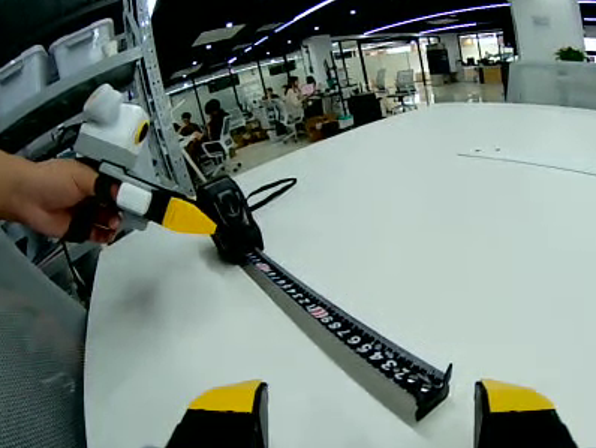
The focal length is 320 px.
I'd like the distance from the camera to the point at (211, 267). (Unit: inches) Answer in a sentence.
The camera is 13.5 in from the point at (211, 267).
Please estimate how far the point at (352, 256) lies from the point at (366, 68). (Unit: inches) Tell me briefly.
Straight line: 238.4 in.
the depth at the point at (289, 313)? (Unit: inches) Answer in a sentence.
The camera is 9.1 in from the point at (289, 313).
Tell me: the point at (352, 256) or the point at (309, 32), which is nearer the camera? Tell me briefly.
The point at (352, 256), it seems.
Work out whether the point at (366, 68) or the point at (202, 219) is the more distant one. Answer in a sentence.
The point at (366, 68) is more distant.
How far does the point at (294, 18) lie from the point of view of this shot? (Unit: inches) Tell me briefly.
About 200.5 in from the camera.
